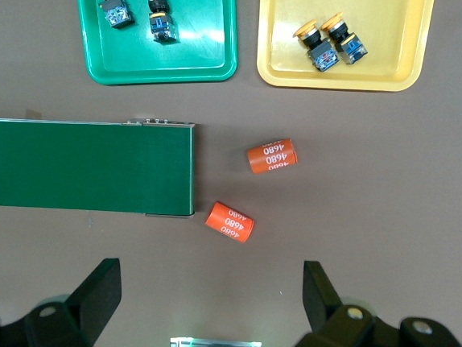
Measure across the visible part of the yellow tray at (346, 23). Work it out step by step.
Real span ≈ 26.6 cm
Edges: (259, 19), (429, 27)
Apparent span = √((429 − 259)² + (27 − 19)²) = 170 px
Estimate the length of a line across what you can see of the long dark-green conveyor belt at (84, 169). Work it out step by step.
Real span ≈ 15.0 cm
Edges: (84, 209), (85, 122)
Apparent span = √((85 − 84)² + (209 − 122)²) = 87 px
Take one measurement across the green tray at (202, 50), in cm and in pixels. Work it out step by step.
Real span ≈ 25.4 cm
Edges: (81, 23), (236, 18)
Apparent span = √((236 − 81)² + (23 − 18)²) = 155 px
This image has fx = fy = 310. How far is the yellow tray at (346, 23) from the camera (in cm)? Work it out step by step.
Depth = focal length × real span ÷ apparent span = 310 × 26.6 ÷ 170 = 48.5 cm
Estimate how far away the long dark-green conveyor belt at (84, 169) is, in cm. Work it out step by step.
Depth = focal length × real span ÷ apparent span = 310 × 15.0 ÷ 87 = 53.4 cm
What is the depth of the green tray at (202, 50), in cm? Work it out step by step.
Depth = focal length × real span ÷ apparent span = 310 × 25.4 ÷ 155 = 50.8 cm
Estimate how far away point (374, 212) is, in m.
0.587
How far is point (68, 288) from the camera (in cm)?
65.6
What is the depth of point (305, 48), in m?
0.523
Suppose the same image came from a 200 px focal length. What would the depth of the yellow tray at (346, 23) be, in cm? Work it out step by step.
Depth = focal length × real span ÷ apparent span = 200 × 26.6 ÷ 170 = 31.3 cm
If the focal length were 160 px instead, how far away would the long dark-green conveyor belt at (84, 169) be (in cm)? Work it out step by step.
Depth = focal length × real span ÷ apparent span = 160 × 15.0 ÷ 87 = 27.6 cm
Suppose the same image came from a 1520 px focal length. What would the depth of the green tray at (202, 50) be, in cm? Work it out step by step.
Depth = focal length × real span ÷ apparent span = 1520 × 25.4 ÷ 155 = 249.1 cm
